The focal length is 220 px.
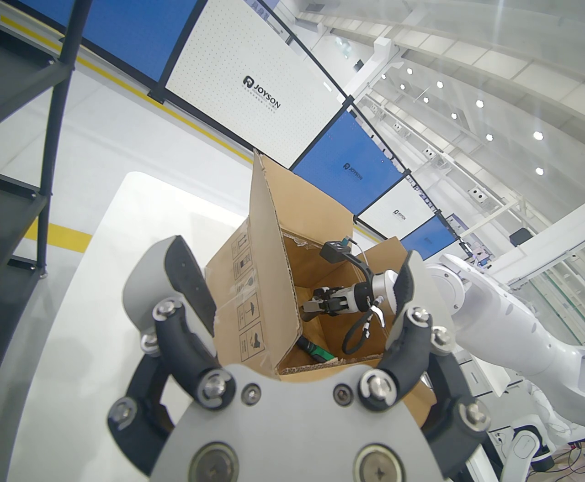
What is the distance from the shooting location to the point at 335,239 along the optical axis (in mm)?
518

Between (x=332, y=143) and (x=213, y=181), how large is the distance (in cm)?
151.2

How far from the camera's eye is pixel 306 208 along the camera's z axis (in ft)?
1.506

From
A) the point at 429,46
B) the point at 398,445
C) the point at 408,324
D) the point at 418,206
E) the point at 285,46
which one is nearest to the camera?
the point at 398,445

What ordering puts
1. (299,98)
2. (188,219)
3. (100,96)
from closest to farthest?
(188,219)
(100,96)
(299,98)

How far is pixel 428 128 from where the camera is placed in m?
6.049

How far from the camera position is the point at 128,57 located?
174.5 cm

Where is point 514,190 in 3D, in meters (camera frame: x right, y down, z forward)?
(5.194, -1.235, 4.930)

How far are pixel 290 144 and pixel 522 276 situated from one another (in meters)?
5.139

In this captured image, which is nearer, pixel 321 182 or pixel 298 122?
pixel 298 122

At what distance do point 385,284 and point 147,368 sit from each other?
35.0cm

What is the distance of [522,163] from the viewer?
4.725 metres

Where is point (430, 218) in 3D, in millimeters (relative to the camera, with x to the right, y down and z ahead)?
(2279, -387, 3725)

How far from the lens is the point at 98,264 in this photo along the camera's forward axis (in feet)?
1.007

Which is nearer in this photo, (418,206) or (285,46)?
(285,46)

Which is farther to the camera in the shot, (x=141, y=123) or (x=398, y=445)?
(x=141, y=123)

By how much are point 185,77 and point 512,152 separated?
6.784 meters

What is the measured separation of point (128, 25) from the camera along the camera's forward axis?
159.6 centimetres

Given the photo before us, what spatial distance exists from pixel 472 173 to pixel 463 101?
1.822 meters

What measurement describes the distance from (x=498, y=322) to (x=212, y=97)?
2.540m

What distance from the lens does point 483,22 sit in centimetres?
353.3

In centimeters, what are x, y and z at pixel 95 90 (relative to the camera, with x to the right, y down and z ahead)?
(-151.4, -112.6, 149.5)

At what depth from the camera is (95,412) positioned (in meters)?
0.215
